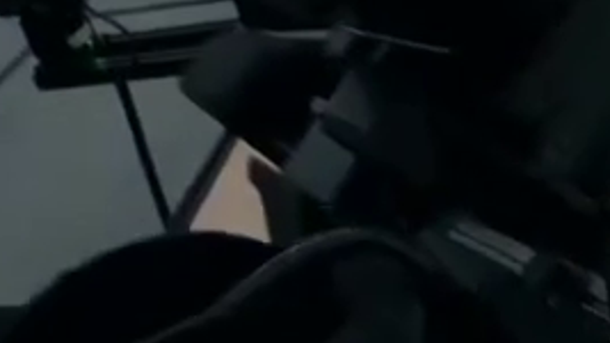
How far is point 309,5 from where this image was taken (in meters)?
0.12

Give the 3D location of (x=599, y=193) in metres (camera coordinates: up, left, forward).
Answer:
(-0.004, -0.050, 0.121)

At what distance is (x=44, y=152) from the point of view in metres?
2.44

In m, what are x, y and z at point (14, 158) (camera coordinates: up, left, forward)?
(0.039, 0.916, 2.472)

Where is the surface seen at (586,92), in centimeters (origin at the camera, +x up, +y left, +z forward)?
(1.4, -4.9, 12.5)

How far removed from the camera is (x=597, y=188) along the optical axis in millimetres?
121

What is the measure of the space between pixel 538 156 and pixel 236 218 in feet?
1.46

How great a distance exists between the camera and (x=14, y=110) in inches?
108.83

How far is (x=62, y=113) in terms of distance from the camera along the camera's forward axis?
263.3 cm

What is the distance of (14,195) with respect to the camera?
7.487 feet

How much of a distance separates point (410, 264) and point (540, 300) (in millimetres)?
33

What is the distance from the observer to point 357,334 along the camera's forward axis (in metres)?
0.08

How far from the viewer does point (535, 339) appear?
3.12 inches

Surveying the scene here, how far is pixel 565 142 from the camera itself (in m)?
0.12
